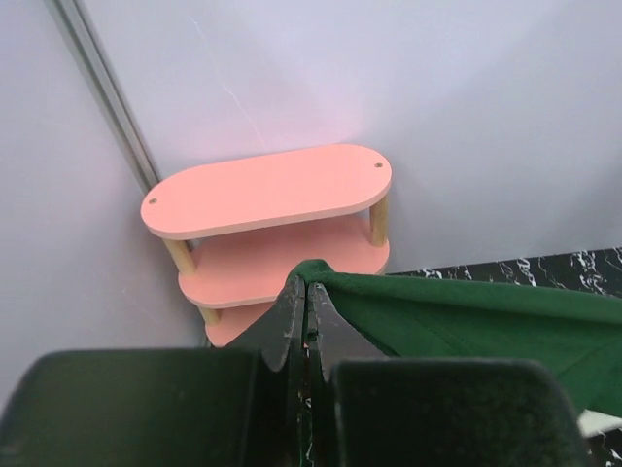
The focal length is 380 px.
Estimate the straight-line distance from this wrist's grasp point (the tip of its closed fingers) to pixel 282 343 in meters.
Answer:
0.07

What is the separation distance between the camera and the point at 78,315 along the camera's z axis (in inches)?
18.89

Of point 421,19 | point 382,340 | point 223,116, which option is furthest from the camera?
point 223,116

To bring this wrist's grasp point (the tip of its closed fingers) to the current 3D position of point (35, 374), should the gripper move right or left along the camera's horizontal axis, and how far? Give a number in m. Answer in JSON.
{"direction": "left", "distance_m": 0.022}

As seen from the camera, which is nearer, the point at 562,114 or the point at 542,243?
the point at 562,114

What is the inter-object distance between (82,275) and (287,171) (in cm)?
33.0

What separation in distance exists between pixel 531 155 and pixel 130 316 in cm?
75.4

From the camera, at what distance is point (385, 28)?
54.4 cm

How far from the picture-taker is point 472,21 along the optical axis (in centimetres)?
54.3

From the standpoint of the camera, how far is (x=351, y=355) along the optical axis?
76 millimetres

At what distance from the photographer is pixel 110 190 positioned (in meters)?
0.58

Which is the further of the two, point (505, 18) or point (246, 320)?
point (246, 320)

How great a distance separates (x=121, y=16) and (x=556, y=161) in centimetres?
76.6

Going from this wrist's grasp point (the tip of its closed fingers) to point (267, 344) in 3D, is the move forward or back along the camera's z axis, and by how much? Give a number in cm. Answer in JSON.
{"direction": "back", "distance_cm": 6.9}

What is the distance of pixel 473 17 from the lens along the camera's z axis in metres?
0.54

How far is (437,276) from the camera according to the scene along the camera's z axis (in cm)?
87.6

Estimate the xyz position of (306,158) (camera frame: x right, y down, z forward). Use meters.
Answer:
(-0.010, -0.134, 0.642)

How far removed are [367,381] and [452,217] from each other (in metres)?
0.81

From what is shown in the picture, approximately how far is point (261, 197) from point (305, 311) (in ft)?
1.59

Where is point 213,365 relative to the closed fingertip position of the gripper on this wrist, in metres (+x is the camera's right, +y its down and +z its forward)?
(-0.007, -0.008, -0.117)

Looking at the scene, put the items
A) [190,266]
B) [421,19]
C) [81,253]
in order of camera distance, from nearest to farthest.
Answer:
[81,253]
[421,19]
[190,266]

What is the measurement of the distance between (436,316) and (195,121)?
0.57 meters

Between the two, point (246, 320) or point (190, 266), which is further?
point (246, 320)

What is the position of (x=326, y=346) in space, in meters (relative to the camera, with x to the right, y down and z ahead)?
(0.003, 0.023, 0.079)

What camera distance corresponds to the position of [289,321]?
96 mm

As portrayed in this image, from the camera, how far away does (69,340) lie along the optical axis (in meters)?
0.46

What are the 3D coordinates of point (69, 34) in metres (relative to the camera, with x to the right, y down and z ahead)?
(-0.328, -0.273, 0.506)
